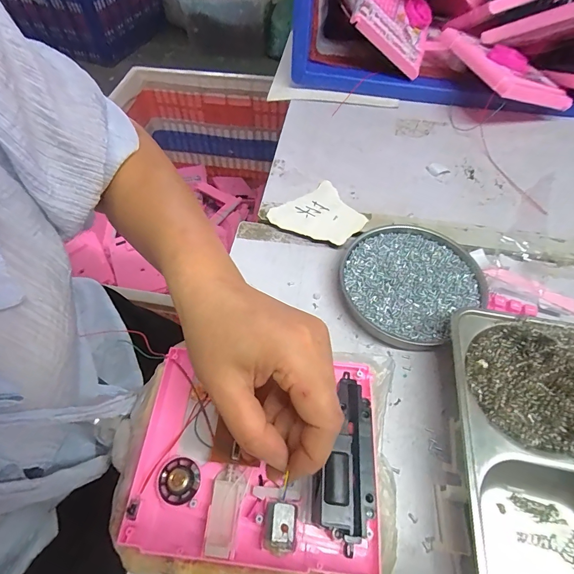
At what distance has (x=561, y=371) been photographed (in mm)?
285

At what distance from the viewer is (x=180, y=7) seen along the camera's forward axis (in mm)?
1867

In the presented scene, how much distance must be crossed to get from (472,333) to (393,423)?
10.0cm

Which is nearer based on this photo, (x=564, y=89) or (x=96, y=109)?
(x=96, y=109)

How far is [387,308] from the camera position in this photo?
0.36m

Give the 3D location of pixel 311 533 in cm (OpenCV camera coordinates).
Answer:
(1.6, 16.1, 24.5)

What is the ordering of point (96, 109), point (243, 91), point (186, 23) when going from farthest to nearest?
1. point (186, 23)
2. point (243, 91)
3. point (96, 109)

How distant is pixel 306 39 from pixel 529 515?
604 millimetres

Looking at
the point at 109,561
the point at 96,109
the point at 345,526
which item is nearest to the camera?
the point at 345,526

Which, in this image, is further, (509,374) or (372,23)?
(372,23)

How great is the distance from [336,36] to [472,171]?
1.194ft

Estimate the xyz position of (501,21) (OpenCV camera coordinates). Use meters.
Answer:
(0.304, -0.379, 0.512)

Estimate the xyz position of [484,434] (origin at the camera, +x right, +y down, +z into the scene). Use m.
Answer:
(0.140, 0.104, 0.270)

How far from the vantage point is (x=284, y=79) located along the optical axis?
0.57 meters

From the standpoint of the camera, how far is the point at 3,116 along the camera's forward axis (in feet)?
0.64

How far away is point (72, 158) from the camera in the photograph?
0.25 m

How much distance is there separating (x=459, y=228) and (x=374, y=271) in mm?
121

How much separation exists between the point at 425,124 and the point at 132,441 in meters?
0.54

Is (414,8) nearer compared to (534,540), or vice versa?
(534,540)

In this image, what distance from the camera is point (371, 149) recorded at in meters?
0.49

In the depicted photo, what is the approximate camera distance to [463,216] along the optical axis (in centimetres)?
42.5

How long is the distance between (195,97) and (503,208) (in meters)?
1.02

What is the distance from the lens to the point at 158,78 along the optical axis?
1123mm
